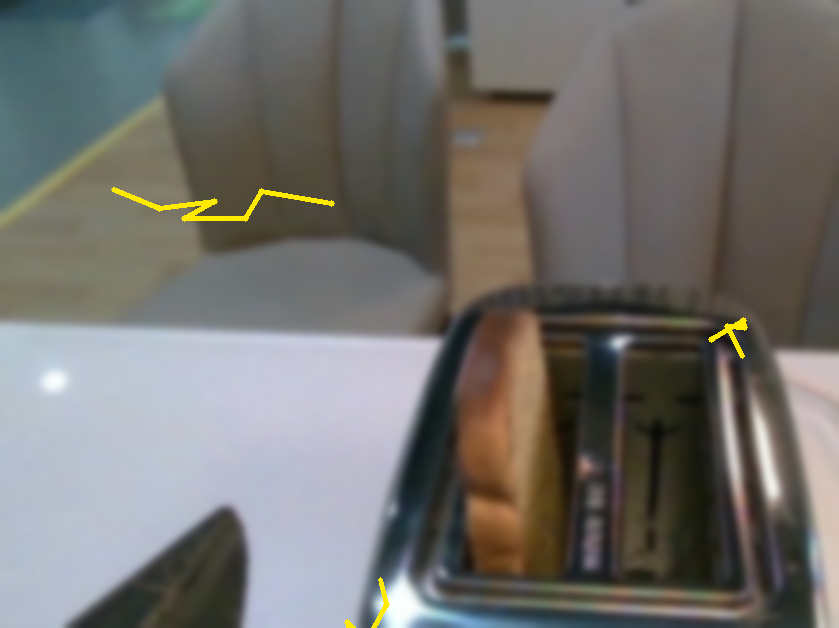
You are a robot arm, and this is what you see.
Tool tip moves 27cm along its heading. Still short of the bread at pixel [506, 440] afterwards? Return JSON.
{"estimate": false}
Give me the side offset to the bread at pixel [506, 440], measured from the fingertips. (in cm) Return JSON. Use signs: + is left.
{"left_cm": 2.0}
